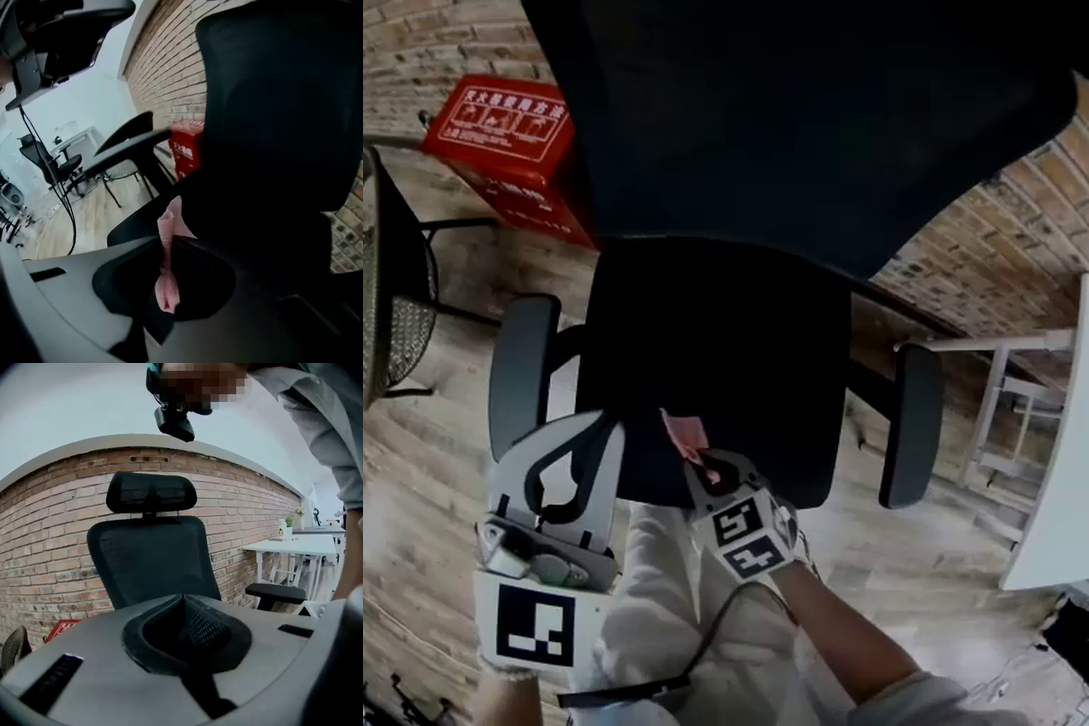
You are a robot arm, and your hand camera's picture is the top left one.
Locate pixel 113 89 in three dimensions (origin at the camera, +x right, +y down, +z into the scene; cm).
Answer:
(-126.2, -178.7, 157.1)

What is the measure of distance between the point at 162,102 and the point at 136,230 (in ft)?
3.974

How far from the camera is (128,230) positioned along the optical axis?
0.916ft

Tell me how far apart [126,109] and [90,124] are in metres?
0.794

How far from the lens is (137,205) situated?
100.3cm

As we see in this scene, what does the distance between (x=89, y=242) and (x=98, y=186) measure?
0.894 m

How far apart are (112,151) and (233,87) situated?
411 mm

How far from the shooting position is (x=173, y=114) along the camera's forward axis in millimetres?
979

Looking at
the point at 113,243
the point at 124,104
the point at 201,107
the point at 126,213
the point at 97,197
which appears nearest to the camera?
the point at 113,243

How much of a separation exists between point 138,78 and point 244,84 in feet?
5.259

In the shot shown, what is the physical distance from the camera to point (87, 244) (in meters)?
0.732

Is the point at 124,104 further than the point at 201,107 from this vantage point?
Yes

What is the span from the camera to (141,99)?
143.4 centimetres

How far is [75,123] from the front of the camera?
1.421 meters

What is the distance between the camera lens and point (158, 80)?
854 mm

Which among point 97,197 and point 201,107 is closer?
point 201,107

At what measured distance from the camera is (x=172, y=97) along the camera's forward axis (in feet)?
2.808

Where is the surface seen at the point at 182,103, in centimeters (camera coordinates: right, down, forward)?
(2.2, -61.8, 79.0)

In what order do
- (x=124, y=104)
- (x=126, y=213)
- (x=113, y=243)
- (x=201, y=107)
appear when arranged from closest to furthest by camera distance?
(x=113, y=243) → (x=201, y=107) → (x=126, y=213) → (x=124, y=104)

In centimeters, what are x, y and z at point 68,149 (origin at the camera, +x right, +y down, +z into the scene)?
(-189.6, -53.8, 133.4)

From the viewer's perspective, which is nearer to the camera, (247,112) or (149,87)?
(247,112)

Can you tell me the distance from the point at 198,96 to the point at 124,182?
1240mm

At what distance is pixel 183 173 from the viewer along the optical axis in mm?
913
